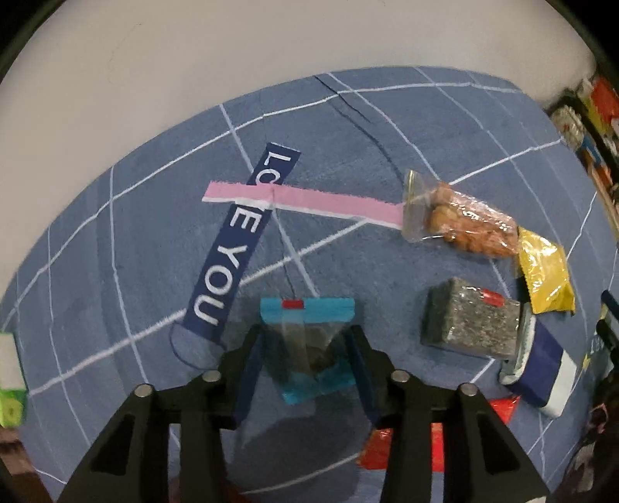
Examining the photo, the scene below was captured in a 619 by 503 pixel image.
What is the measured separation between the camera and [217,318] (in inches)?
5.02

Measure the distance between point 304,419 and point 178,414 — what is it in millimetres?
75

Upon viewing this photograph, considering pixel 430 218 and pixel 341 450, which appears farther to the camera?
pixel 430 218

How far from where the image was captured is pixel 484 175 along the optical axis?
15.2 centimetres

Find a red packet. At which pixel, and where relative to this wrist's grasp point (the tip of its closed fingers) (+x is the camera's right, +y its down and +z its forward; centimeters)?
(437, 437), offset (7.3, 5.9, -4.0)

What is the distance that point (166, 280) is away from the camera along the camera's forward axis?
5.27 inches

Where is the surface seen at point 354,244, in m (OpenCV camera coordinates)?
(0.029, -0.013, 0.137)

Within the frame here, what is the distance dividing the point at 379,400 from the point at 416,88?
0.284 m

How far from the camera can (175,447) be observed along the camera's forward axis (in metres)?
0.104

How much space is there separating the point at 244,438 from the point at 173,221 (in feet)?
0.483

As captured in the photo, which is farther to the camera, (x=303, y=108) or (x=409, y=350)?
(x=303, y=108)

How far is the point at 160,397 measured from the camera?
0.065m

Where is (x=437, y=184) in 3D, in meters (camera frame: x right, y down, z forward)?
(0.090, -0.056, 0.136)

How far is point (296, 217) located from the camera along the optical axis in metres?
0.142

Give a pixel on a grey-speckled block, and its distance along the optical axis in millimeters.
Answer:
(470, 322), 99 millimeters

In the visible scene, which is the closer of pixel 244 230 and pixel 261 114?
pixel 244 230

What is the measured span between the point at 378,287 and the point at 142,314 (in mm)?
150

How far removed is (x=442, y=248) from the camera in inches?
5.33

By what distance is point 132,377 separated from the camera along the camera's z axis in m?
0.116

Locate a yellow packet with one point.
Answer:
(543, 276)
